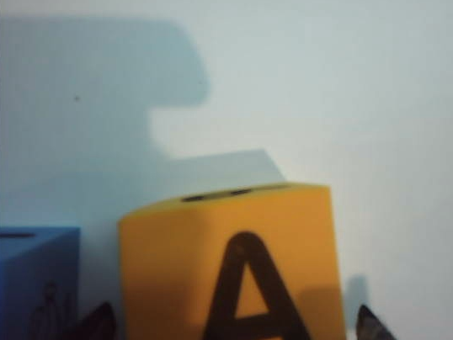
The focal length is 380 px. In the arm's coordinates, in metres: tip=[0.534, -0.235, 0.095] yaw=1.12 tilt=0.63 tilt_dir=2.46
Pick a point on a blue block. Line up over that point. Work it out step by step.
Blue block: pixel (37, 259)
Going straight down, the gripper lands at: (234, 318)
Error right in the picture ≈ -0.050 m
Error up in the picture ≈ 0.014 m
Picture right, in the arm's axes = (cos(yaw), sin(yaw)) = (cos(1.12), sin(1.12)) = (0.436, 0.900)
Picture up, in the arm's axes = (-sin(yaw), cos(yaw)) = (-0.900, 0.436)
Move = error right * picture right + error up * picture up = -0.050 * (0.436, 0.900) + 0.014 * (-0.900, 0.436) = (-0.034, -0.039) m
Target = tip + move = (0.534, -0.235) + (-0.034, -0.039) = (0.500, -0.274) m
Length of the move = sqrt((-0.034)^2 + (-0.039)^2) = 0.052 m
Lined up before moving (within 0.02 m)? 0.052 >= 0.02, so no
